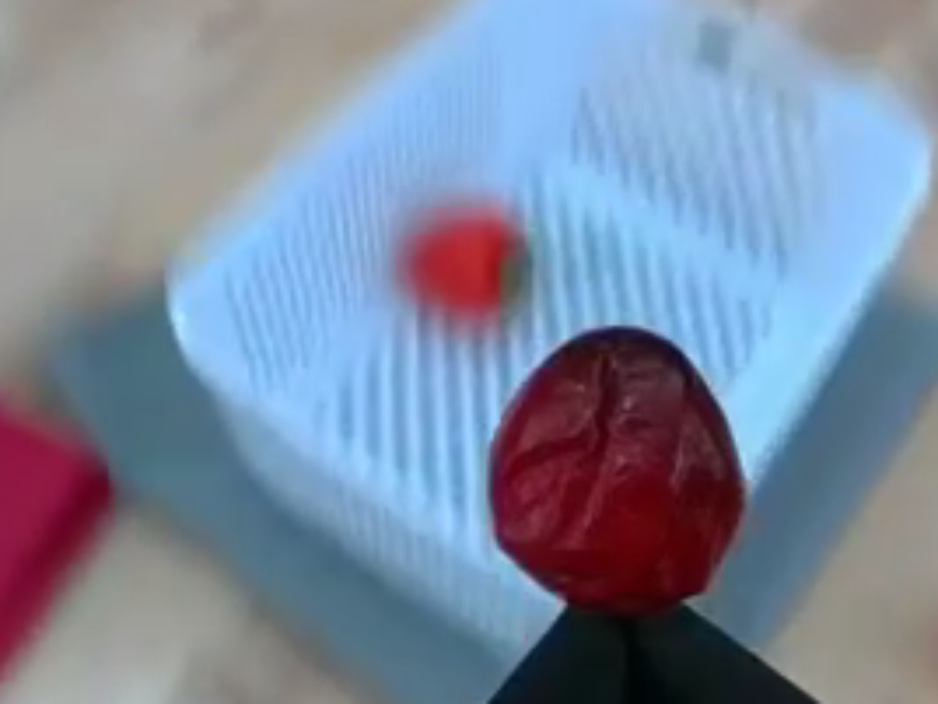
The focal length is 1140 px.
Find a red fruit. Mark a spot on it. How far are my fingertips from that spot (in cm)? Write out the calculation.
Where the fingertips would meet: pixel (617, 647), depth ≈ 11.0 cm
Red fruit: pixel (614, 474), depth ≈ 9.4 cm
Ahead = object depth − fingertip depth = 9.4 − 11.0 = -1.6 cm
Right of the fingertips ≈ -0.2 cm
Down from the fingertips ≈ -1.7 cm
Straight-line distance = √(ahead² + right² + down²) = √((-1.6)² + (-0.2)² + (-1.7)²) = 2.3 cm
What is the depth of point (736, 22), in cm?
35.1
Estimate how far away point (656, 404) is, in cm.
9.6
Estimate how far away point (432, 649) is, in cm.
33.6
